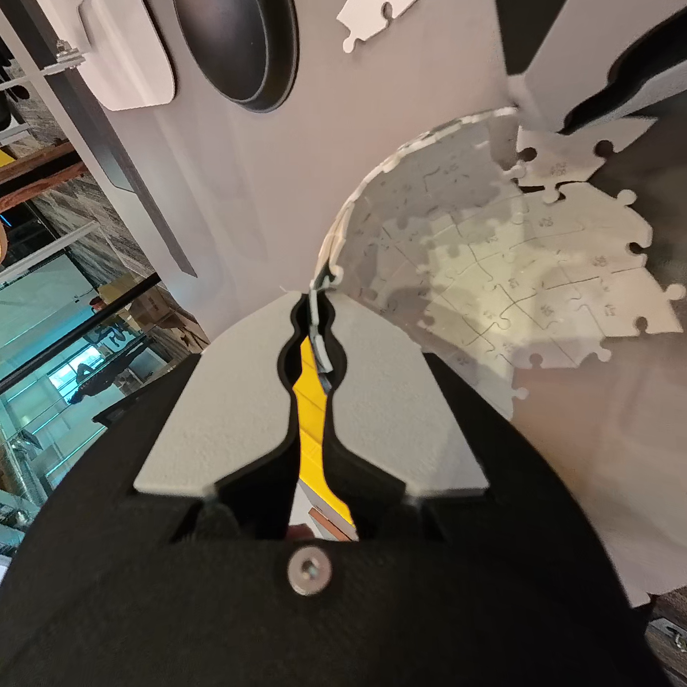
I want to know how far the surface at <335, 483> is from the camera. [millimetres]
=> 76 millimetres.
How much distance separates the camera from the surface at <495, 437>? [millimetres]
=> 77 millimetres.
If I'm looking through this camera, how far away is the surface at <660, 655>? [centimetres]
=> 204.9 centimetres.
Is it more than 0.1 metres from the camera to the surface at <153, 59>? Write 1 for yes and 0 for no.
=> 1
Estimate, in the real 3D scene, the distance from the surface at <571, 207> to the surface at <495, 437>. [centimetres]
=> 12.2 centimetres.
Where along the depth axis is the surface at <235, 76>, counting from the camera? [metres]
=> 0.191 metres.
